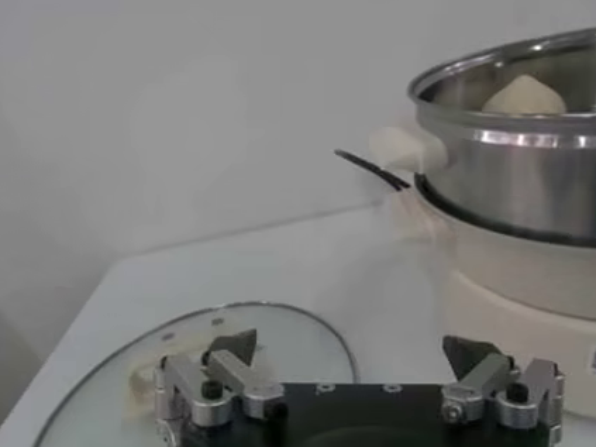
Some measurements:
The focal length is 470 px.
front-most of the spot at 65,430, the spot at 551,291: the spot at 551,291
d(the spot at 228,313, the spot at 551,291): 13.3 in
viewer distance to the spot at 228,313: 20.2 in
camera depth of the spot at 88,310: 23.3 in
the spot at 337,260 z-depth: 22.6 in
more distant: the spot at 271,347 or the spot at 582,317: the spot at 271,347
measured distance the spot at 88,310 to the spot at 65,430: 8.2 in
